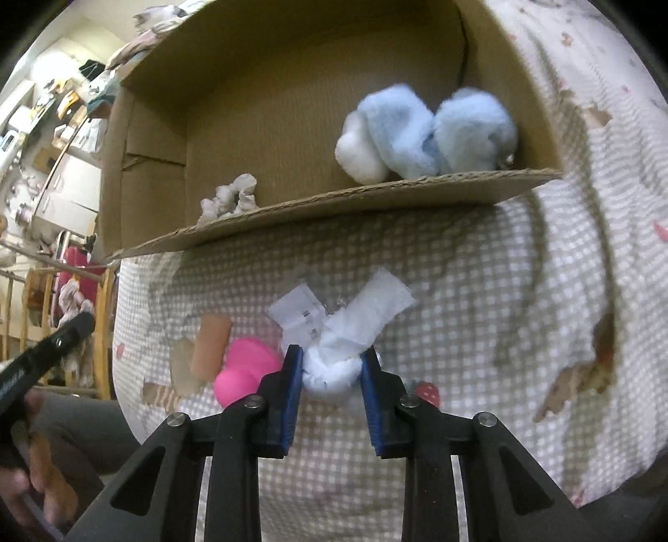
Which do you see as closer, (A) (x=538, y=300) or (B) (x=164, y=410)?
(A) (x=538, y=300)

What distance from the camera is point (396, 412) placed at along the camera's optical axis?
0.071 meters

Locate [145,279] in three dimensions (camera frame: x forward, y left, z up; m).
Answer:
(0.240, 0.216, 0.012)

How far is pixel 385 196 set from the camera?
0.285 feet

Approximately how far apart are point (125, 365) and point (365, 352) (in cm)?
30.0

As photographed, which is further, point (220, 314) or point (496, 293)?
point (220, 314)

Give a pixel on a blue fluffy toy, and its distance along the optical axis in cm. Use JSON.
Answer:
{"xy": [426, 134], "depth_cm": 9.1}

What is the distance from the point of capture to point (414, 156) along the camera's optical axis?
96mm

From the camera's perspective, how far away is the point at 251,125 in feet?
0.626

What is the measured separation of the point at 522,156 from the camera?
7.4cm

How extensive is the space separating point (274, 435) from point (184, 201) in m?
0.253

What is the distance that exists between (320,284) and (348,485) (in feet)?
0.396

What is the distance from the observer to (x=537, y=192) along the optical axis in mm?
101

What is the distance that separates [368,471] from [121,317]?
34.4cm

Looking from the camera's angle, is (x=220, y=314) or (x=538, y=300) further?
(x=220, y=314)

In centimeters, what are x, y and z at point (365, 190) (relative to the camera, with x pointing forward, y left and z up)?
(7.8, -1.1, 3.2)

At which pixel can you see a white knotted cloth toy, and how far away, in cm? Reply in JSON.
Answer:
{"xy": [342, 346], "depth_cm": 10.4}

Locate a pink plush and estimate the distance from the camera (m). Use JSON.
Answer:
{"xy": [244, 369], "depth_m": 0.142}

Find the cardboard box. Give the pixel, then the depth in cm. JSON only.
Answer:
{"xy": [334, 200], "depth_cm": 8.4}

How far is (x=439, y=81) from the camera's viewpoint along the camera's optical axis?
0.133 meters

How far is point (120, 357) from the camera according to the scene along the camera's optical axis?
23.7 centimetres
